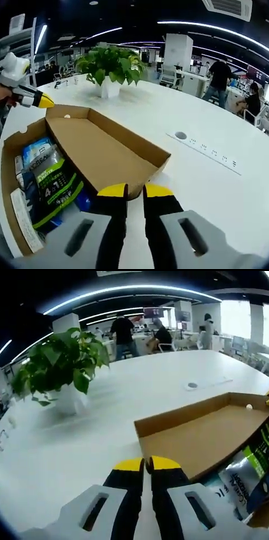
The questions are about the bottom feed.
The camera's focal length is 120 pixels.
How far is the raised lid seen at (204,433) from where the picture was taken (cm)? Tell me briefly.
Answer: From the lens, the raised lid seen at (204,433) is about 18.8cm away.
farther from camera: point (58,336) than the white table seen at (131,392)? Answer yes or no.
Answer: No
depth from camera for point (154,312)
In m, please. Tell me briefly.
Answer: Measured from the camera, point (154,312) is 2.451m away.
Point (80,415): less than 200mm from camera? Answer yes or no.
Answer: No
